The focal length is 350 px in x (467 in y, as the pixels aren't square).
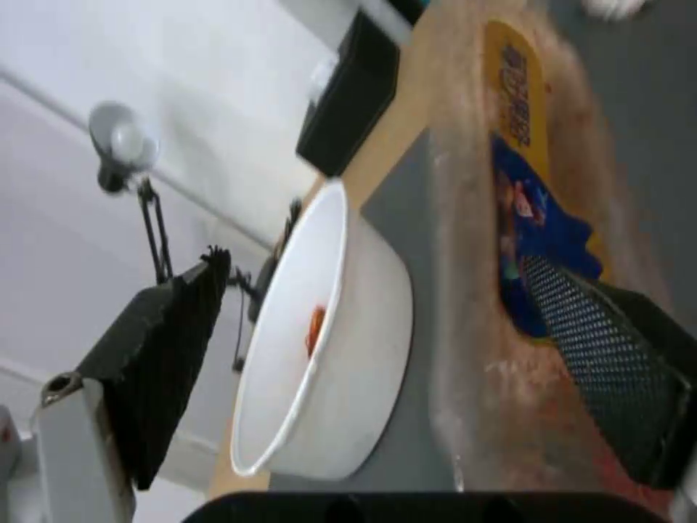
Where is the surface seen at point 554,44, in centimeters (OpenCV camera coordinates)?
(15.4, -12.1, 26.4)

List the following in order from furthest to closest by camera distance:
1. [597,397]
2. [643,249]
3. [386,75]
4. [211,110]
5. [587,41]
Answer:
1. [211,110]
2. [386,75]
3. [587,41]
4. [643,249]
5. [597,397]

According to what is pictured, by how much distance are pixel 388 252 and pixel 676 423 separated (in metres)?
0.27

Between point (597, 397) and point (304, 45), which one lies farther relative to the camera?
point (304, 45)

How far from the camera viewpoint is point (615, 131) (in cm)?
20.8

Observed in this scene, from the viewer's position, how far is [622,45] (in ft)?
0.73

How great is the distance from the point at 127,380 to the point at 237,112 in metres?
0.79

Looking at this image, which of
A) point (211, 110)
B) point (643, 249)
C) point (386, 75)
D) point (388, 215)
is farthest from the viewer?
point (211, 110)

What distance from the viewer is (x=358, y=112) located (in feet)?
2.04

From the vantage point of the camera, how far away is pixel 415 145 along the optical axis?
0.46 metres

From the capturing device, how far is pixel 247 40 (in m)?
0.68

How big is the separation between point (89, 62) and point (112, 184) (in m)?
0.20

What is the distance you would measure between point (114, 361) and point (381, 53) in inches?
25.58

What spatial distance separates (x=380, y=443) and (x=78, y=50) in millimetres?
878

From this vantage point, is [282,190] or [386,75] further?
[282,190]

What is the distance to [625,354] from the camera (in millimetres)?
80

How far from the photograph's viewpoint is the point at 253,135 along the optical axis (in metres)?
0.82

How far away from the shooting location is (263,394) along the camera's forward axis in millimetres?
407

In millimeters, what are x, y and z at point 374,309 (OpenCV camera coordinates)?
(20, 31, 287)

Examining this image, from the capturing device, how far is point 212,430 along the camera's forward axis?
1.02 m

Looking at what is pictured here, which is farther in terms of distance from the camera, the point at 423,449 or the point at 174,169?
the point at 174,169

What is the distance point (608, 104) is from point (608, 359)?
188 mm

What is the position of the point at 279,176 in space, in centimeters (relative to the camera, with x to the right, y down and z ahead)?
(-17.7, -15.5, 88.5)
